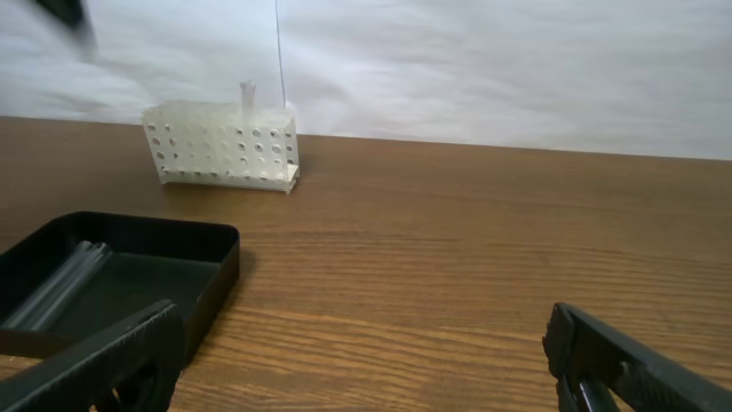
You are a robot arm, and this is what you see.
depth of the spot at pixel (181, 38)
The spot at pixel (181, 38) sits about 0.576 m away.
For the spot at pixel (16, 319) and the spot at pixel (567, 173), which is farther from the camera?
The more distant is the spot at pixel (567, 173).
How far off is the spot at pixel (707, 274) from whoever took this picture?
It's 0.363 m away.
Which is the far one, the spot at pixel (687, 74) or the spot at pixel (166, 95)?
That would be the spot at pixel (166, 95).
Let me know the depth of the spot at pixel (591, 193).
Looks like 0.489 m.
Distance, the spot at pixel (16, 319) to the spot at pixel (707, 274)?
I'd say 0.615 m.
